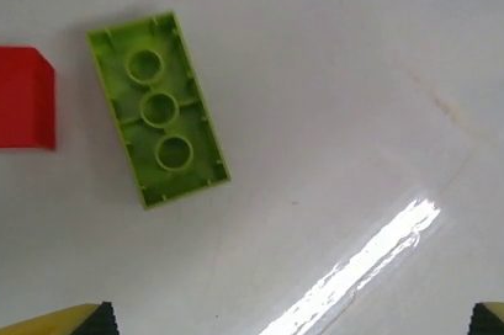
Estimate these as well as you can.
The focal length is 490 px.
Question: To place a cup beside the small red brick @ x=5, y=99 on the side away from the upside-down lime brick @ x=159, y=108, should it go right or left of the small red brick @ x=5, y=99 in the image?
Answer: Left.

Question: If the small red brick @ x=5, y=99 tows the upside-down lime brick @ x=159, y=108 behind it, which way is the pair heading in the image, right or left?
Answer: Left.

